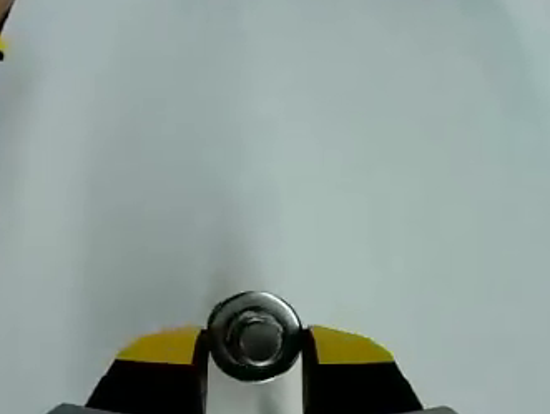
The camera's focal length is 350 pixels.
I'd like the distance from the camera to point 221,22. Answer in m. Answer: Somewhere near 0.235 m.
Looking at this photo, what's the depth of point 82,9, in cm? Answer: 22.1 cm.
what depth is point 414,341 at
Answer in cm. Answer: Around 19.4 cm.
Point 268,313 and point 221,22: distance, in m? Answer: Around 0.209 m.
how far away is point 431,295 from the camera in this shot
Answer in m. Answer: The camera is 0.204 m from point 431,295.
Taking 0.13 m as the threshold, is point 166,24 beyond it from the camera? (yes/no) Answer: Yes.
